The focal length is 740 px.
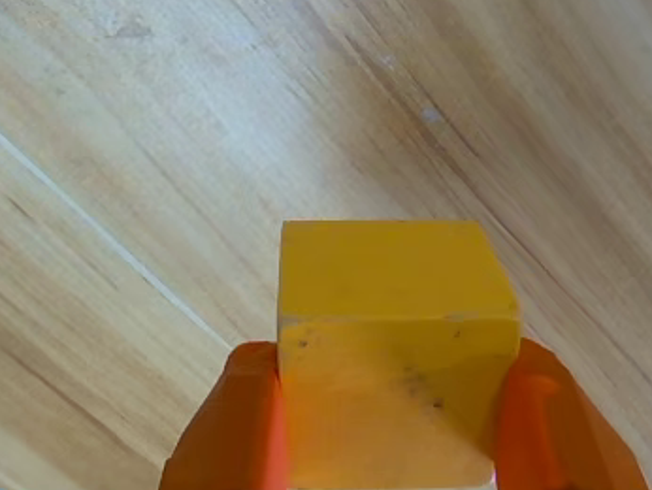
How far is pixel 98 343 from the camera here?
0.254 m

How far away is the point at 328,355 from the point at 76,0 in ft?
0.445

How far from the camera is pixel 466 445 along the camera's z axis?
135 mm

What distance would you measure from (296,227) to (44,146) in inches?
4.50

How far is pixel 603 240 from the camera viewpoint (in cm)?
22.6

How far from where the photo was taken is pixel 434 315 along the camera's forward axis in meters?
0.123

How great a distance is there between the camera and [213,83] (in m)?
0.215

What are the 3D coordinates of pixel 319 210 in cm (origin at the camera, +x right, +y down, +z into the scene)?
(-0.2, -1.0, 22.9)

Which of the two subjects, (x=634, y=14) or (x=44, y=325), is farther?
(x=44, y=325)

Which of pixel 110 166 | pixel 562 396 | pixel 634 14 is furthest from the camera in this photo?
pixel 110 166

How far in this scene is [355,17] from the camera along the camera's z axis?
0.673ft

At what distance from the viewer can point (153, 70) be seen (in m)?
0.215

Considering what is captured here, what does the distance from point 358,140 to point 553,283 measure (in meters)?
0.077

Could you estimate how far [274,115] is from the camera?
0.713 ft

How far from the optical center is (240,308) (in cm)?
24.5

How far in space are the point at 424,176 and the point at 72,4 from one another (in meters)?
0.108

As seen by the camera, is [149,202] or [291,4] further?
[149,202]

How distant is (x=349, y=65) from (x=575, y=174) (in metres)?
0.074

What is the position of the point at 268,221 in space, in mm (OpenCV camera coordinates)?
(-18, -7, 231)

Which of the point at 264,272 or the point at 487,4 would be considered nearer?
the point at 487,4

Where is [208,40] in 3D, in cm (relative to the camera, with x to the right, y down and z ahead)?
(-3.2, -5.5, 21.0)

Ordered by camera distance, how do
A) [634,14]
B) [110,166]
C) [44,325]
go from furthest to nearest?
[44,325] > [110,166] > [634,14]

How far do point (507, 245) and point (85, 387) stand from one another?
154 millimetres
